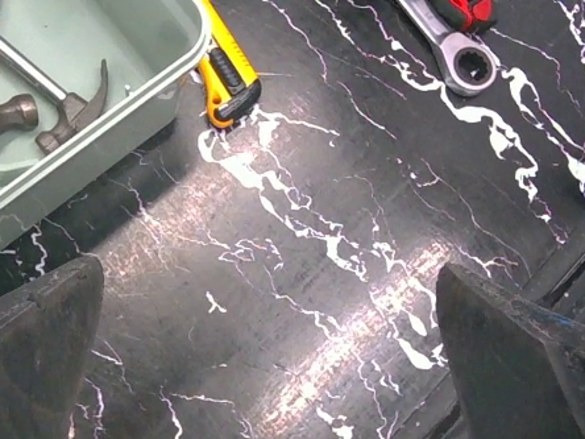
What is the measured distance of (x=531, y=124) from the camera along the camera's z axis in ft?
1.32

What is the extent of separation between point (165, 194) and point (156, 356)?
0.10 m

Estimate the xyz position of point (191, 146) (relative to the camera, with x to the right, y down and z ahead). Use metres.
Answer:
(-0.063, -0.046, 0.355)

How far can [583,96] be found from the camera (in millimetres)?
414

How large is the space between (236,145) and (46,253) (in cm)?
13.1

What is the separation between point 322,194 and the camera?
365 mm

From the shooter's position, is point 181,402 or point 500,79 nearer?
point 181,402

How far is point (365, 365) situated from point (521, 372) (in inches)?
10.11

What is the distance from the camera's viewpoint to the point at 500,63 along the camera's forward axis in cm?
40.7

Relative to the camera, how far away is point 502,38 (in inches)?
16.19

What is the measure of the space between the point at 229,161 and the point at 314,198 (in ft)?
0.19

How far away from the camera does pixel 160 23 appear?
0.29 m

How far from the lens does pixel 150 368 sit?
0.33 metres

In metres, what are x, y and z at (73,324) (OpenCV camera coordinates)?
(-0.050, 0.024, 0.129)

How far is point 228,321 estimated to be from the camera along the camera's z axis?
0.34 metres

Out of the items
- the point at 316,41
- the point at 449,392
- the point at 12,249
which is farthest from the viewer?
the point at 316,41

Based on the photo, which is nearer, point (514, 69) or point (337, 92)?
point (337, 92)

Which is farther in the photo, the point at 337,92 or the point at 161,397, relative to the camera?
the point at 337,92

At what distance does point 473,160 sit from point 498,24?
10.8 cm

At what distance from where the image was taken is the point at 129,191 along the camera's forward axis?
0.34 meters

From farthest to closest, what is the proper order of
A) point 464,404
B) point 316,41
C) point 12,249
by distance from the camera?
point 316,41 > point 12,249 > point 464,404

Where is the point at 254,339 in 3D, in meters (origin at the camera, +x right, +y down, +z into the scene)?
(-0.023, 0.071, 0.341)

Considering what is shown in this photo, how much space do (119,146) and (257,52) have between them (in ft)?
0.41
